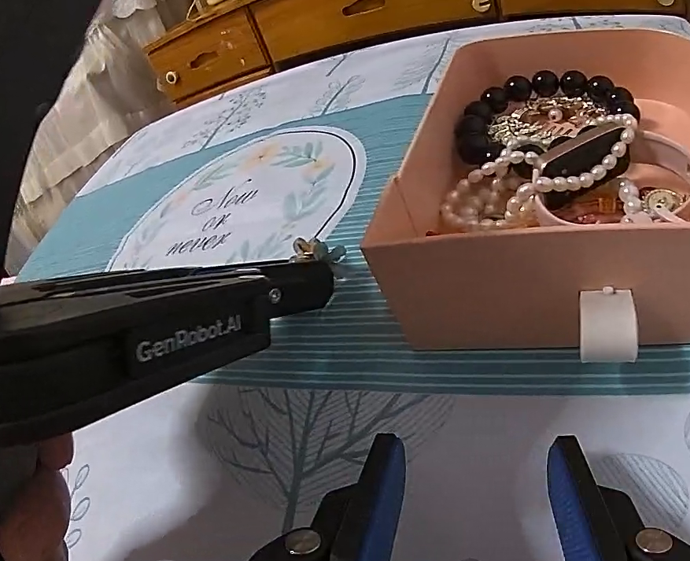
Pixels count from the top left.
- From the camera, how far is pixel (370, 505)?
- 8.7 centimeters
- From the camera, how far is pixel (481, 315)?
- 14.1 centimeters
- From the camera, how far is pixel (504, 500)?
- 11.6 centimeters
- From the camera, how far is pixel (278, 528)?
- 13.9 centimeters
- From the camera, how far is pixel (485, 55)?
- 24.0 centimeters
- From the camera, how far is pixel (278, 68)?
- 100.7 centimeters
